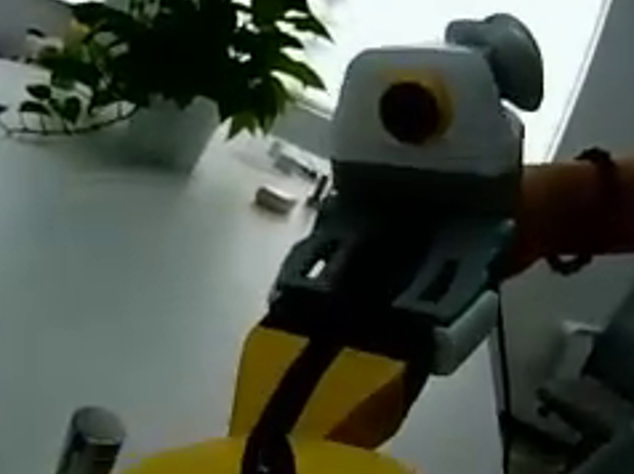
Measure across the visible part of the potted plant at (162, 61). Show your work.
Actual size ~ 38.4 cm
Edge pixels: (72, 10), (274, 124)
Size in pixels = sqrt((274 - 72)**2 + (124 - 10)**2) = 232 px
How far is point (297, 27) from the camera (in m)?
0.870
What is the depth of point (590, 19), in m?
2.156
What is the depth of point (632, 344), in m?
1.676
